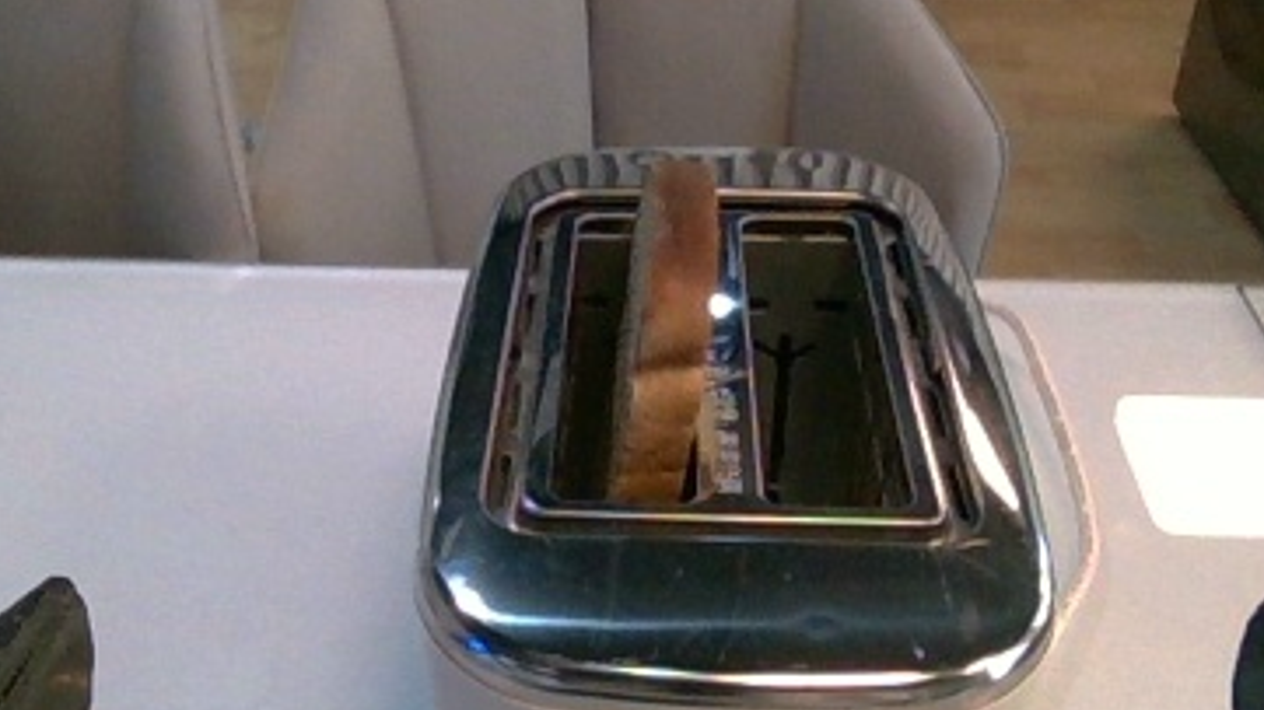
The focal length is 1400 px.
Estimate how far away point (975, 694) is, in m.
0.30
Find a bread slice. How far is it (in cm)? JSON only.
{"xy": [674, 243], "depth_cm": 38.0}
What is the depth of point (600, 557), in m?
0.32
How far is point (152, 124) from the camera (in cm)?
86.4
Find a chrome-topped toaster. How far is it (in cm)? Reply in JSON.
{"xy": [737, 704], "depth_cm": 29.7}
